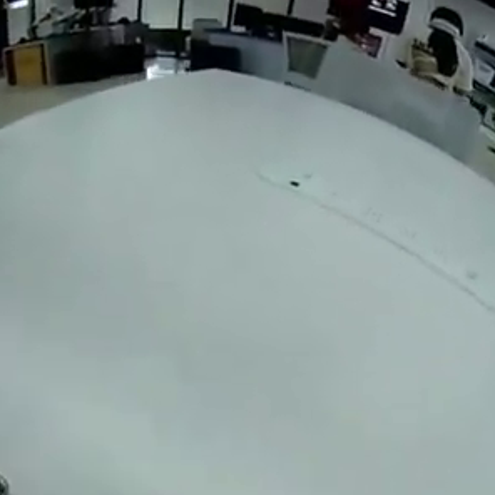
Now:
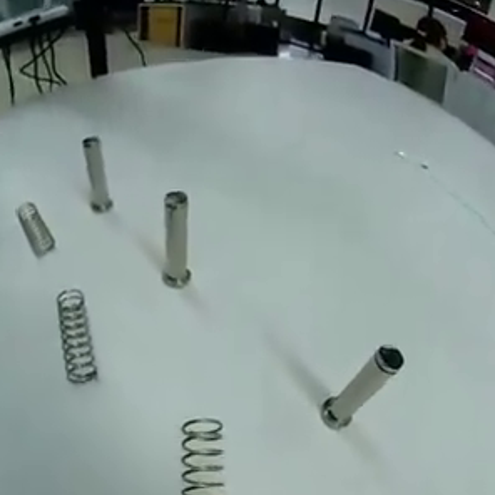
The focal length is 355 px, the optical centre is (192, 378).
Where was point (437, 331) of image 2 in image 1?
[321, 452]
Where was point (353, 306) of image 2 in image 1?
[199, 468]
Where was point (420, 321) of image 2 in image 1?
[295, 449]
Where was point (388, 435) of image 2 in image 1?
out of view
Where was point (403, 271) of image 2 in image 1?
[268, 375]
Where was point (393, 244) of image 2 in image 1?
[252, 335]
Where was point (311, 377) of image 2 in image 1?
out of view
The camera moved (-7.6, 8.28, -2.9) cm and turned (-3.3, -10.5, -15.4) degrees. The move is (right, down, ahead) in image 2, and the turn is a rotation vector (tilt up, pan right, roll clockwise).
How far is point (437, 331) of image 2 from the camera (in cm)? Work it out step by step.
Match in image 1: (321, 452)
Lens distortion: too large to triangulate
Estimated depth ≈ 19.7 cm
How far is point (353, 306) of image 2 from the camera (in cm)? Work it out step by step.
Match in image 1: (199, 468)
Lens distortion: too large to triangulate
Estimated depth ≈ 20.1 cm
